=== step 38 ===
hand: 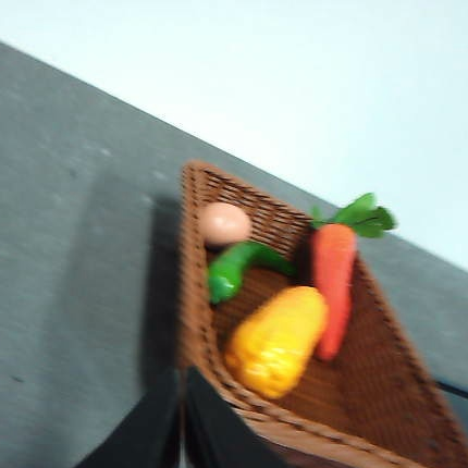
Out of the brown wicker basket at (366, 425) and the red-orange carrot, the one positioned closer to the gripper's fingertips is the brown wicker basket.
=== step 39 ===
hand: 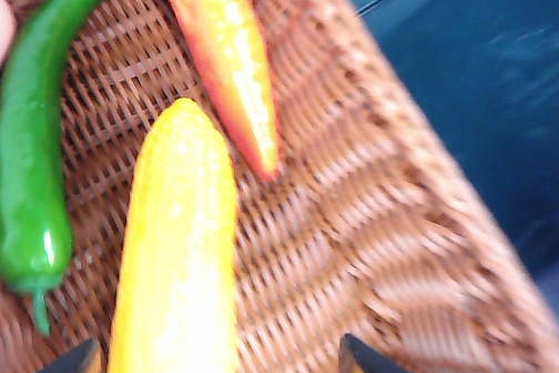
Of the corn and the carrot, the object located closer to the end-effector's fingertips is the corn.
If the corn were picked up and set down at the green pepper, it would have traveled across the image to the left.
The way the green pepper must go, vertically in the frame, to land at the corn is down.
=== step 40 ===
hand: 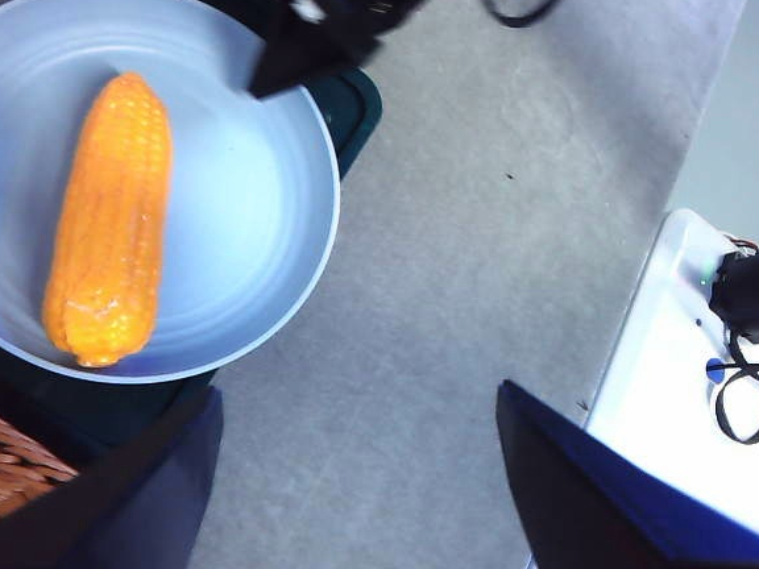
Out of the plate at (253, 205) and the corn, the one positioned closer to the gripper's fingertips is the corn.
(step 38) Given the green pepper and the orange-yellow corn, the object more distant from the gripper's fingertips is the green pepper.
